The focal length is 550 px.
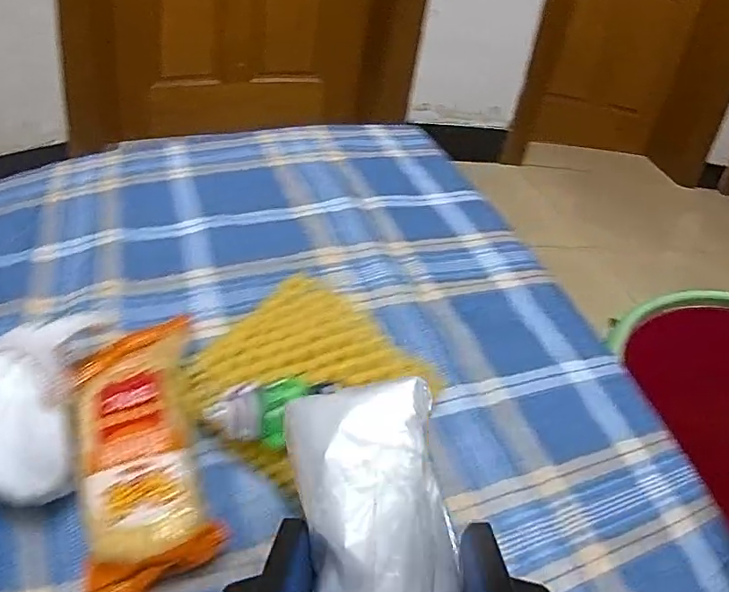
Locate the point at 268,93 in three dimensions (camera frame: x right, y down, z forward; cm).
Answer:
(-30.4, -64.9, 165.5)

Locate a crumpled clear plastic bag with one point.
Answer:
(373, 509)

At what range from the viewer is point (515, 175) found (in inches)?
68.43

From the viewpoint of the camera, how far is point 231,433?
6.91 inches

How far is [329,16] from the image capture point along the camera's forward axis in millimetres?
1550

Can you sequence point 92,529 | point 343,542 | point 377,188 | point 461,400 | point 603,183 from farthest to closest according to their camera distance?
point 603,183, point 377,188, point 461,400, point 92,529, point 343,542

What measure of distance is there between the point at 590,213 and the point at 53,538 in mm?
1717

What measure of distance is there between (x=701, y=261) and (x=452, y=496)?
1719 mm

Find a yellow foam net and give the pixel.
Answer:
(302, 339)

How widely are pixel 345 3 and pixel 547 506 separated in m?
1.671

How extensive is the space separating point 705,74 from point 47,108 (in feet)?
7.535

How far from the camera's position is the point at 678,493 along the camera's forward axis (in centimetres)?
19.4

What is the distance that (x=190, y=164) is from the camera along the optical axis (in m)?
0.355

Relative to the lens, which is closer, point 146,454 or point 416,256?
point 146,454

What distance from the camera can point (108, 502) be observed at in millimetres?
148

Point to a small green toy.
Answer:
[273, 407]

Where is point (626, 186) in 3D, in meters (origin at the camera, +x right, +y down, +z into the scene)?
(0.953, -0.440, 1.861)

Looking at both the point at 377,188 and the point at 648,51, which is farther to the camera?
the point at 648,51

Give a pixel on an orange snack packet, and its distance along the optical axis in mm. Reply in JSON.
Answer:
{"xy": [140, 448], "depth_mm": 161}

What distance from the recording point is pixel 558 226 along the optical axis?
4.999ft

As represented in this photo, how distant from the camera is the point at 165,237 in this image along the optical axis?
0.290 m
